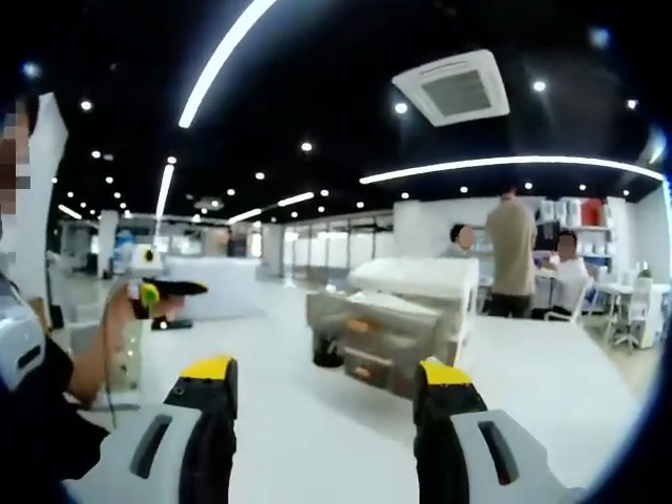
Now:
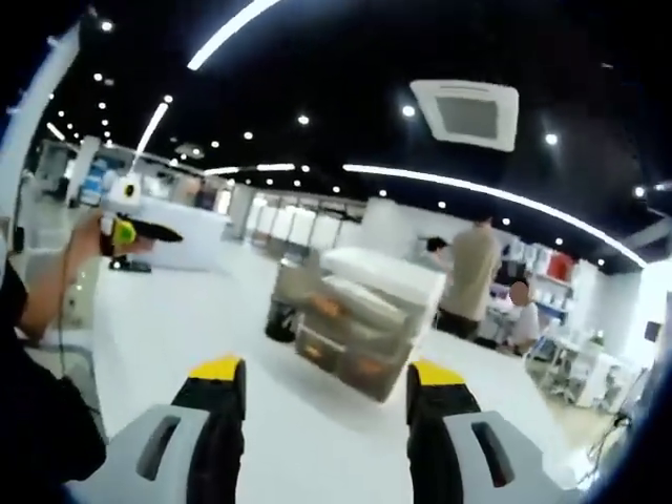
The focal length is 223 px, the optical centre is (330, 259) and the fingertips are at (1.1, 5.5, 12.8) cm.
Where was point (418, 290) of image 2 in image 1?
[448, 284]
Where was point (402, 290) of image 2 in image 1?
[432, 289]
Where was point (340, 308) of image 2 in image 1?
[369, 323]
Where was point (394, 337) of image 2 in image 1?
[428, 339]
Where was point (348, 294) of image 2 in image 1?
[375, 307]
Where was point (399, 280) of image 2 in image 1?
[427, 279]
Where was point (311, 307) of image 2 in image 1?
[345, 329]
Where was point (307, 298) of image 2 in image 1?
[340, 321]
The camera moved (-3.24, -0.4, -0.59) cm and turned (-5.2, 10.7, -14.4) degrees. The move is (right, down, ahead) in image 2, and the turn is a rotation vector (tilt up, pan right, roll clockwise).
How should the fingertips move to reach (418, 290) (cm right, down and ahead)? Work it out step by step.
In image 1: (448, 284)
Lens distortion: too large to triangulate
Depth by eye ≈ 32.9 cm
Right of the camera ≈ 13.8 cm
Down from the camera ≈ 4.8 cm
From the fingertips = (right, down, depth) − fingertips = (13.8, 4.8, 32.9) − (1.1, 5.5, 12.8) = (12.7, -0.7, 20.1) cm
Would closing now pinch that exact spot? no
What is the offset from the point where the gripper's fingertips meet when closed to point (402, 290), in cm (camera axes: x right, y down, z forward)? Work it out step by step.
In image 1: (432, 289)
Lens distortion: too large to triangulate
Depth by eye ≈ 34.1 cm
Right of the camera ≈ 11.5 cm
Down from the camera ≈ 4.9 cm
From the fingertips = (right, down, depth) − fingertips = (11.5, 4.9, 34.1) − (1.1, 5.5, 12.8) = (10.4, -0.6, 21.3) cm
Would closing now pinch that exact spot? no
